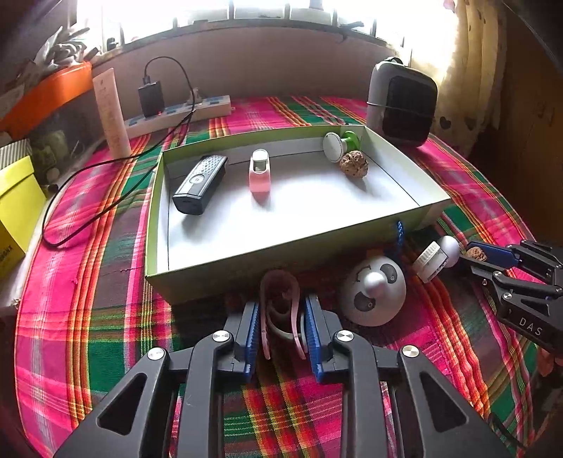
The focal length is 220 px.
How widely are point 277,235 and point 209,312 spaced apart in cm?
7.3

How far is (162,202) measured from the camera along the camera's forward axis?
0.511 ft

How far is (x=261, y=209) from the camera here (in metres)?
0.18

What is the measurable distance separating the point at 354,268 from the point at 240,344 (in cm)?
8.1

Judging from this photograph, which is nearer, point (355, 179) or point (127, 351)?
point (127, 351)

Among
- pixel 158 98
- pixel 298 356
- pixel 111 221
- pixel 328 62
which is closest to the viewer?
pixel 298 356

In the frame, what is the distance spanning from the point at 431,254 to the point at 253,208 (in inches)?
5.55

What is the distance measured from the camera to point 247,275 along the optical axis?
12.1 cm

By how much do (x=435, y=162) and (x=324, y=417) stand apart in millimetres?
363

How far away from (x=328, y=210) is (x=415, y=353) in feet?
0.45

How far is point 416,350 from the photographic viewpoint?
6.2cm

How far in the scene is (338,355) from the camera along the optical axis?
71mm

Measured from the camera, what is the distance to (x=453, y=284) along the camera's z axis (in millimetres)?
135

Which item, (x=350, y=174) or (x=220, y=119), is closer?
(x=350, y=174)

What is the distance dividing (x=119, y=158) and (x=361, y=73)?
0.65 meters

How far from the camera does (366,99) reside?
0.53 metres

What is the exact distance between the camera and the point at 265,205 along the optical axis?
18.0 cm

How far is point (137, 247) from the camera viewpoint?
0.492 feet

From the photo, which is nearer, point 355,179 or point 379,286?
point 379,286

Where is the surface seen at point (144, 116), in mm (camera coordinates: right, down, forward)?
(-262, -234, 302)

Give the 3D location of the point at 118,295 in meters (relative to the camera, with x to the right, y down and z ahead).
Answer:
(-0.119, 0.041, 0.122)

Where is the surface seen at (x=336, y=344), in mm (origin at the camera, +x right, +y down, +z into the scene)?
(21, 40, 74)

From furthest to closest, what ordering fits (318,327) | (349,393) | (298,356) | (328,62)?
(328,62)
(298,356)
(318,327)
(349,393)
